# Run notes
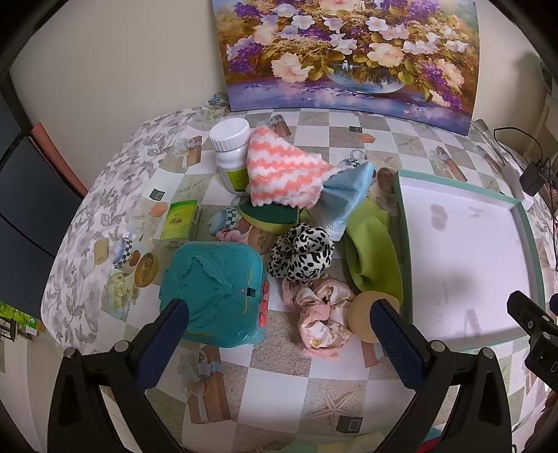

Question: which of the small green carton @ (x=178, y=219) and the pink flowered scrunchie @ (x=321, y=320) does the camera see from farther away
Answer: small green carton

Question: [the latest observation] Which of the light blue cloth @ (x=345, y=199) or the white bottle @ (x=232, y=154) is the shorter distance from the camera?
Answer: light blue cloth

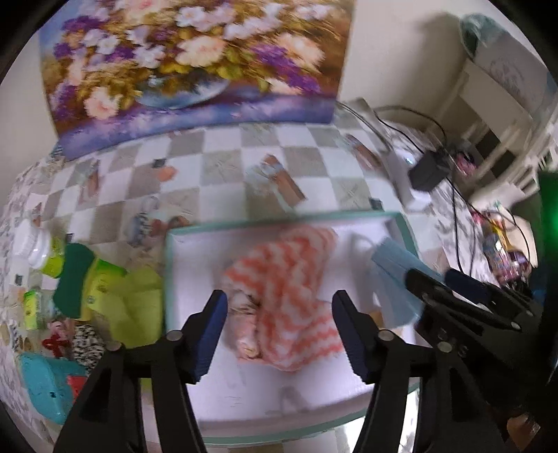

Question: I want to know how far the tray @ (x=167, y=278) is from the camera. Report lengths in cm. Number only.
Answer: 19.6

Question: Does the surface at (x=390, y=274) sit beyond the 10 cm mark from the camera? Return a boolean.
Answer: true

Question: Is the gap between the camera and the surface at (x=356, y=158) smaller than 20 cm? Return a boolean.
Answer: false

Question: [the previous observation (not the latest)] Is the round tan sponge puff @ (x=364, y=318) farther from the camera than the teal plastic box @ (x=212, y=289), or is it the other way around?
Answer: round tan sponge puff

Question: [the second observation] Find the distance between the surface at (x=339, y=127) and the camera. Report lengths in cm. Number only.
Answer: 36.9

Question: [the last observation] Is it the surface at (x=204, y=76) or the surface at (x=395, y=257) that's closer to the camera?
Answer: surface at (x=395, y=257)

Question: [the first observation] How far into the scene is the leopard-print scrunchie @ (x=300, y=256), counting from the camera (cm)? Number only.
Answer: 17.1

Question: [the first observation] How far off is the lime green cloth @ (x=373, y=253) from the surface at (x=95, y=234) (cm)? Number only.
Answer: 49.5

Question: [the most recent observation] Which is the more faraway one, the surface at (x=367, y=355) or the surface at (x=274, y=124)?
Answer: surface at (x=274, y=124)

